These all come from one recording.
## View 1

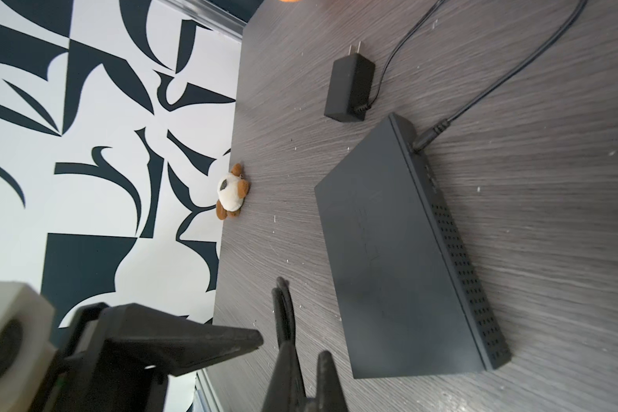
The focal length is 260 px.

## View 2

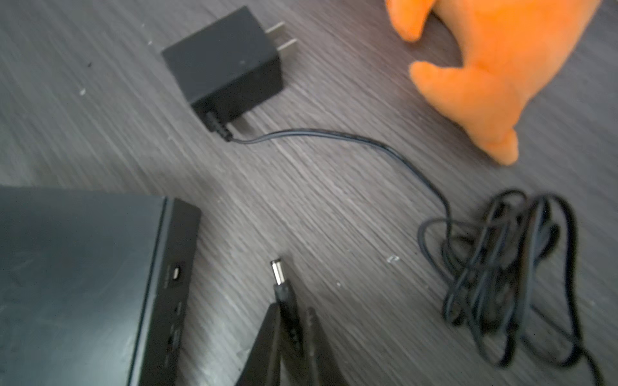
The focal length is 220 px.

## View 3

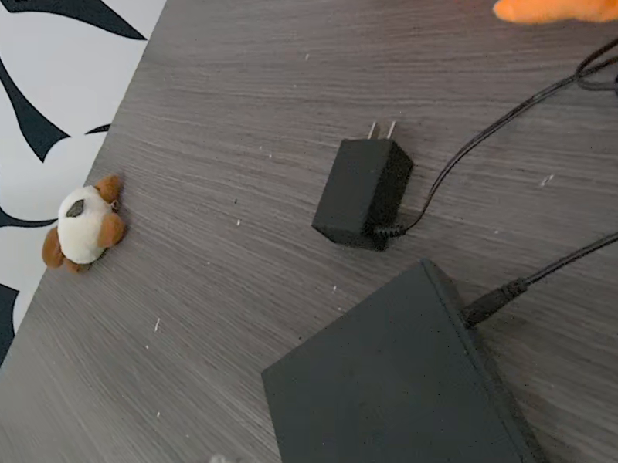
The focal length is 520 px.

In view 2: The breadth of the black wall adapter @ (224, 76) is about 5 centimetres.
